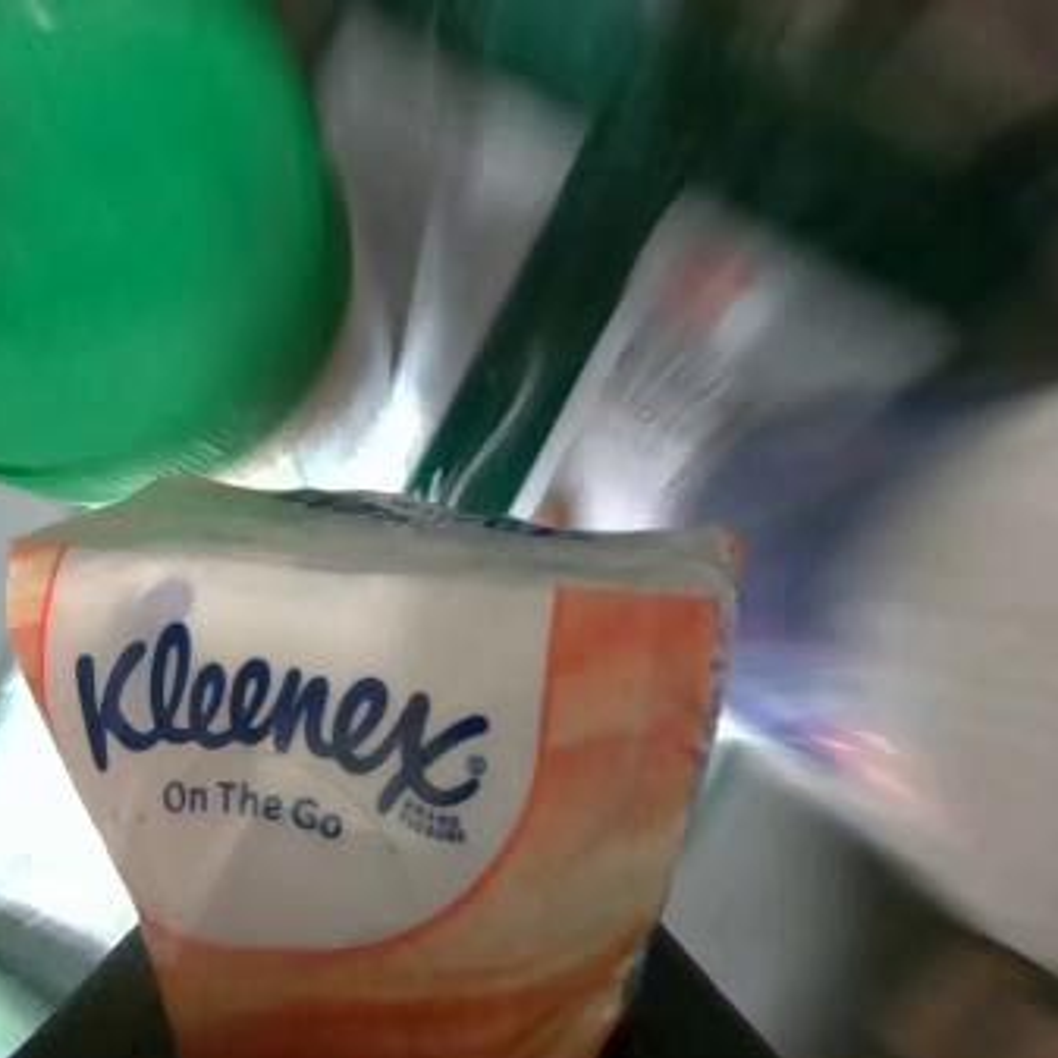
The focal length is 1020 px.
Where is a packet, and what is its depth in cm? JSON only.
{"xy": [378, 689], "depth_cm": 6.4}
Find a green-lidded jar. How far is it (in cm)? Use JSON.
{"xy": [73, 224], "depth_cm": 12.1}
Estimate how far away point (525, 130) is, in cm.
19.8
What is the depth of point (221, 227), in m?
0.121
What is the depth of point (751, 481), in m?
0.187
